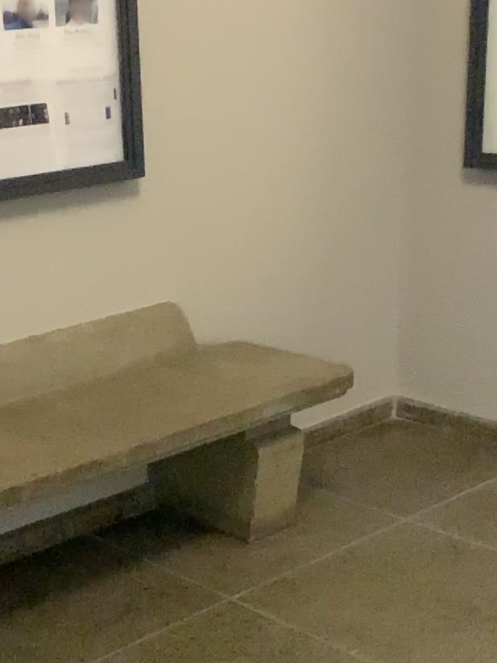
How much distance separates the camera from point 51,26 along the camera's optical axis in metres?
3.32

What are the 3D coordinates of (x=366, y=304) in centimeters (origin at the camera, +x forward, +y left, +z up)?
(434, -39, 9)

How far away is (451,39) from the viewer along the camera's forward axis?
4101mm

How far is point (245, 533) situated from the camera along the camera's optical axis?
355cm

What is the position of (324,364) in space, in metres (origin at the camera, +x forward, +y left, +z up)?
(3.81, -0.22, -0.10)

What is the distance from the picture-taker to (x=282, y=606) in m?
3.15

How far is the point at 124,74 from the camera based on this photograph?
139 inches

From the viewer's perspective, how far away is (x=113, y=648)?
9.72ft

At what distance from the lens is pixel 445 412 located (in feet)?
14.5

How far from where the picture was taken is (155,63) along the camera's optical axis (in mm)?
3580

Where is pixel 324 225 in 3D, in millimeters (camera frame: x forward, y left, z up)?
(4148, -238, 331)

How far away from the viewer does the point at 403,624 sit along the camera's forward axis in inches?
120
